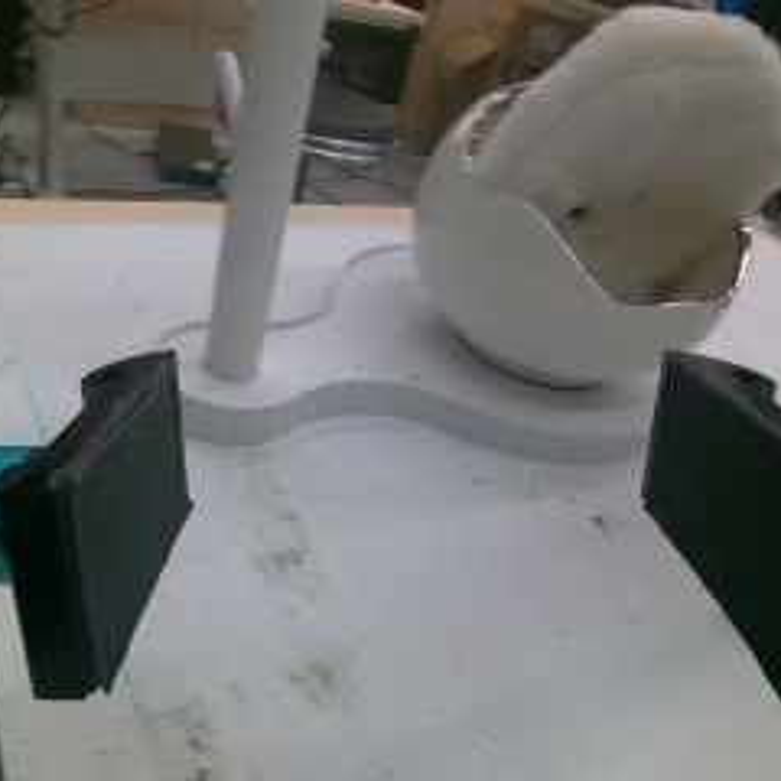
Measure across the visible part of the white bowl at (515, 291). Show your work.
Actual size: about 12.6 cm
Opposite edges: (425, 172), (694, 344)
Apparent size = sqrt((694 - 425)^2 + (344 - 172)^2) = 319 px
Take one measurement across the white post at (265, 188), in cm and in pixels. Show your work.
Actual size: about 1.8 cm
Opposite edges: (232, 182), (290, 193)
Apparent size = sqrt((290 - 232)^2 + (193 - 182)^2) = 59 px
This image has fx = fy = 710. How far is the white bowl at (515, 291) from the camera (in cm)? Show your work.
Distance from the camera = focal length * actual size / apparent size = 710 * 12.6 / 319 = 28.0 cm
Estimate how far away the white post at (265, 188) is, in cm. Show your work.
Distance from the camera = focal length * actual size / apparent size = 710 * 1.8 / 59 = 21.7 cm
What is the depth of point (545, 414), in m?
0.285
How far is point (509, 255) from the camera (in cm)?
25.7
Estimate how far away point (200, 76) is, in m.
2.264
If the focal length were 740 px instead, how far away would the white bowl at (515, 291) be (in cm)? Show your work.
Distance from the camera = focal length * actual size / apparent size = 740 * 12.6 / 319 = 29.2 cm
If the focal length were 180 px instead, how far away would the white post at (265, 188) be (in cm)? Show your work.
Distance from the camera = focal length * actual size / apparent size = 180 * 1.8 / 59 = 5.5 cm
